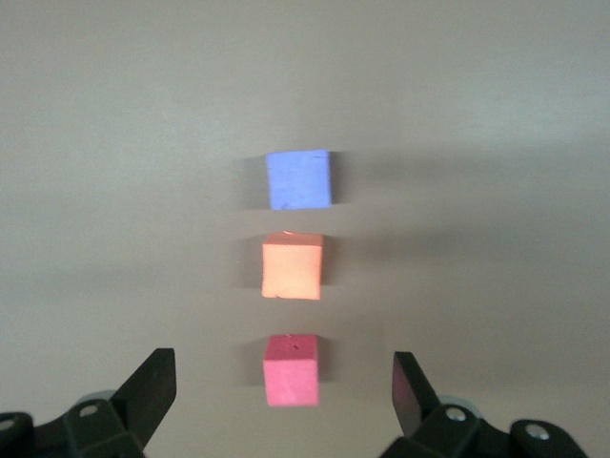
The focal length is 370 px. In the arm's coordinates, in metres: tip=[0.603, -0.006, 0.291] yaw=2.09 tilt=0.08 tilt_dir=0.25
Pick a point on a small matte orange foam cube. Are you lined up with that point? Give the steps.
Small matte orange foam cube: at (291, 253)
Going straight down, the gripper lands at: (303, 254)
Gap right in the picture ≈ -0.013 m
Gap up in the picture ≈ 0.002 m
Picture right, in the arm's axes = (cos(yaw), sin(yaw)) = (cos(2.09), sin(2.09)) = (-0.496, 0.868)
Picture up, in the arm's axes = (-sin(yaw), cos(yaw)) = (-0.868, -0.496)
Move = gap right × picture right + gap up × picture up = -0.013 × (-0.496, 0.868) + 0.002 × (-0.868, -0.496) = (0.005, -0.012) m
New position = tip + move = (0.603, -0.006) + (0.005, -0.012) = (0.608, -0.018) m
Distance to move = √(0.005² + (-0.012)²) = 0.013 m
Lined up (within 0.02 m)? 0.013 < 0.02, so yes
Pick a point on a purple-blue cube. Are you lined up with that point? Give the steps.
Purple-blue cube: at (299, 174)
Going straight down, the gripper lands at: (303, 254)
Gap right in the picture ≈ -0.001 m
Gap up in the picture ≈ 0.085 m
Picture right, in the arm's axes = (cos(yaw), sin(yaw)) = (cos(2.09), sin(2.09)) = (-0.496, 0.868)
Picture up, in the arm's axes = (-sin(yaw), cos(yaw)) = (-0.868, -0.496)
Move = gap right × picture right + gap up × picture up = -0.001 × (-0.496, 0.868) + 0.085 × (-0.868, -0.496) = (-0.073, -0.043) m
New position = tip + move = (0.603, -0.006) + (-0.073, -0.043) = (0.530, -0.049) m
Distance to move = √((-0.073)² + (-0.043)²) = 0.085 m
Lined up (within 0.02 m)? 0.085 ≥ 0.02, so no
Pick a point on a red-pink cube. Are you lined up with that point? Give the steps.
Red-pink cube: at (291, 357)
Going straight down, the gripper lands at: (303, 254)
Gap right in the picture ≈ -0.018 m
Gap up in the picture ≈ -0.124 m
Picture right, in the arm's axes = (cos(yaw), sin(yaw)) = (cos(2.09), sin(2.09)) = (-0.496, 0.868)
Picture up, in the arm's axes = (-sin(yaw), cos(yaw)) = (-0.868, -0.496)
Move = gap right × picture right + gap up × picture up = -0.018 × (-0.496, 0.868) + (-0.124) × (-0.868, -0.496) = (0.117, 0.046) m
New position = tip + move = (0.603, -0.006) + (0.117, 0.046) = (0.720, 0.040) m
Distance to move = √(0.117² + 0.046²) = 0.126 m
Lined up (within 0.02 m)? 0.126 ≥ 0.02, so no
